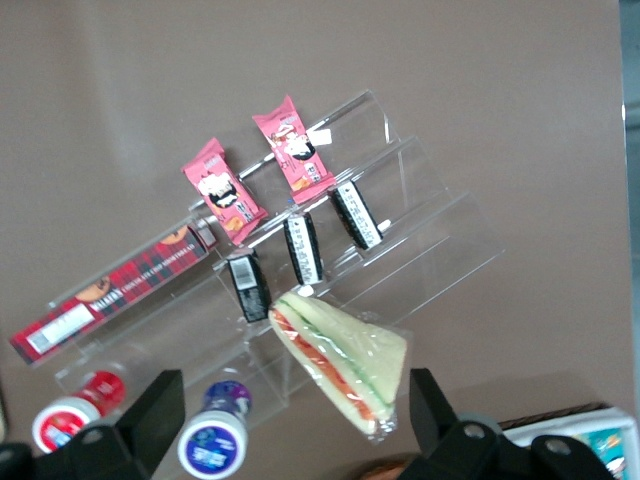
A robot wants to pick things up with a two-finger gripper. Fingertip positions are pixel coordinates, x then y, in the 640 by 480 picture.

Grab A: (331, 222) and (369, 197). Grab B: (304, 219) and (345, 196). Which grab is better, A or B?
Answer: A

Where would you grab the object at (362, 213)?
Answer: [[333, 225], [371, 203]]

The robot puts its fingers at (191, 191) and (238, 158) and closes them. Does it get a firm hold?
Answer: Yes

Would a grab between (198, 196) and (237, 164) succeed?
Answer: Yes

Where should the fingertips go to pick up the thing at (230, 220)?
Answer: [[196, 194], [242, 171]]

